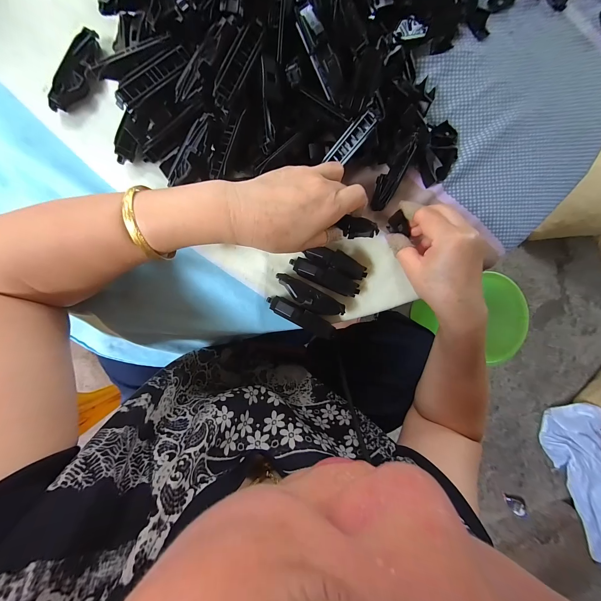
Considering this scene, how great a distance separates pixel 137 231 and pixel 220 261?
89 millimetres

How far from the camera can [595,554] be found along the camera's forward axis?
1.338 metres

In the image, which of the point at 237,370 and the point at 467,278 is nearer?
the point at 467,278

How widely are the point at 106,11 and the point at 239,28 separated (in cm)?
12.1

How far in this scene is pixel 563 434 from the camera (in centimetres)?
126.2

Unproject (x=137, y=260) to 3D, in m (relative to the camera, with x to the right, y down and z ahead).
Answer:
(-0.128, -0.031, 0.200)

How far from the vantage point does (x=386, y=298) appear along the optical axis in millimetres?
298

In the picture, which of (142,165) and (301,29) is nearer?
(301,29)

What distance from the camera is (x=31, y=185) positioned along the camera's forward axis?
235 millimetres

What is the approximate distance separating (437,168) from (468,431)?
311 millimetres

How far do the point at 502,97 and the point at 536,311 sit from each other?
57.54 inches

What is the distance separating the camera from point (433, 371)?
31.0 centimetres

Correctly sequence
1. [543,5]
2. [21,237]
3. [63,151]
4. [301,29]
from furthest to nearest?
1. [543,5]
2. [63,151]
3. [301,29]
4. [21,237]

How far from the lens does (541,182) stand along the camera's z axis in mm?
332

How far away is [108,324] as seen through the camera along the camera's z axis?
26.0cm

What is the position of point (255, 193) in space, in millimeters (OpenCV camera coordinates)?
(-34, -80, 193)

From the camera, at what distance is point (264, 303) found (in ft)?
0.896

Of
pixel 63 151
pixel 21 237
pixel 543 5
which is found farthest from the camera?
pixel 543 5

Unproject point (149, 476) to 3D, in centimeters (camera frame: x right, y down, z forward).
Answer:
(-10.9, 12.8, 18.6)

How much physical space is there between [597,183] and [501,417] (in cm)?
115.3

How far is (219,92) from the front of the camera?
0.699ft

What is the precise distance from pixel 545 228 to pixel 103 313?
1779mm

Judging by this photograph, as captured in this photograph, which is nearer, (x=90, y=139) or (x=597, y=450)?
(x=90, y=139)
